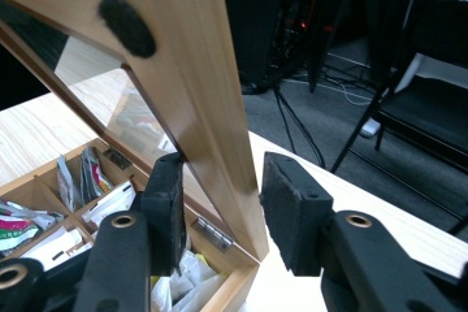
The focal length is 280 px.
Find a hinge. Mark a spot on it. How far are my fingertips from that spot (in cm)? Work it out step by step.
Where the fingertips would meet: pixel (220, 172), depth ≈ 11.2 cm
Hinge: pixel (216, 237), depth ≈ 24.4 cm
Forward = object depth - fingertip depth = 24.4 - 11.2 = 13.2 cm
Right of the fingertips ≈ 0.7 cm
Down from the fingertips ≈ 6.4 cm
Total distance = √(forward² + right² + down²) = √(13.2² + 0.7² + 6.4²) = 14.7 cm
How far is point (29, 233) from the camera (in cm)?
23.9
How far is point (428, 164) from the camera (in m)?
1.365
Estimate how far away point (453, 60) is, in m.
0.781
